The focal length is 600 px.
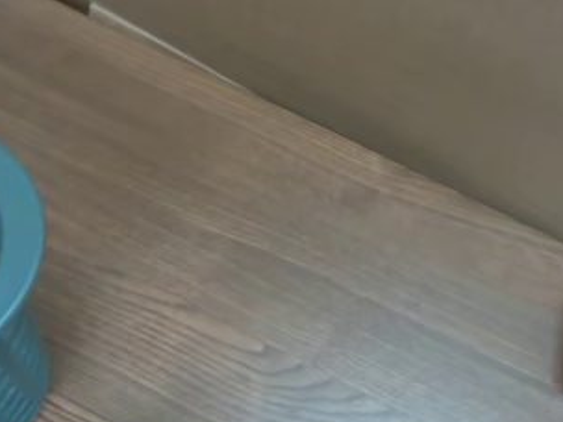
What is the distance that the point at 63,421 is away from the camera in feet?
1.64

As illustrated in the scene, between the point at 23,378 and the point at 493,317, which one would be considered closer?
the point at 23,378

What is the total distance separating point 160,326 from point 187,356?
3.8 cm

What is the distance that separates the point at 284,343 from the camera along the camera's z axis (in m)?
0.56

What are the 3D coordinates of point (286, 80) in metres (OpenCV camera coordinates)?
(0.006, -0.144, 0.680)

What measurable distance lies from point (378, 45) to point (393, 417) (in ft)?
1.14

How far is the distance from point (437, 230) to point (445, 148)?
8.7 centimetres

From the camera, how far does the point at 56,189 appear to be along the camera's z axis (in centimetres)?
60.2

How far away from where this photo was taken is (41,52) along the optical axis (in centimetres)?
68.0

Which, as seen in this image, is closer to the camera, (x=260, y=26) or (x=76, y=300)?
(x=76, y=300)

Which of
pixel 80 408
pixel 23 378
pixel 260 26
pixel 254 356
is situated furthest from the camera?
pixel 260 26

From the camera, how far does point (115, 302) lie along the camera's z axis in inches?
21.80

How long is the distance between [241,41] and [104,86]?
0.16m

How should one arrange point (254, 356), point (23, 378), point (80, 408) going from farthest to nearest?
point (254, 356) → point (80, 408) → point (23, 378)

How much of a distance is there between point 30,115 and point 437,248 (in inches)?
17.53

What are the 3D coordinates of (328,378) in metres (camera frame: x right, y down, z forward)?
(0.043, 0.154, 0.543)

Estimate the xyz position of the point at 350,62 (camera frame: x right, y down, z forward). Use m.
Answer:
(0.070, -0.149, 0.612)

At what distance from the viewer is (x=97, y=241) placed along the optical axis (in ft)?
1.91

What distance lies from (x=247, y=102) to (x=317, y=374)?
0.31 metres

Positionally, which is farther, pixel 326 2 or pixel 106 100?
pixel 106 100

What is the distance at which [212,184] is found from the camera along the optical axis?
24.69 inches

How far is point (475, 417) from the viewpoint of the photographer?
54.1cm

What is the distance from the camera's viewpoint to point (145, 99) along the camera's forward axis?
66.7 centimetres
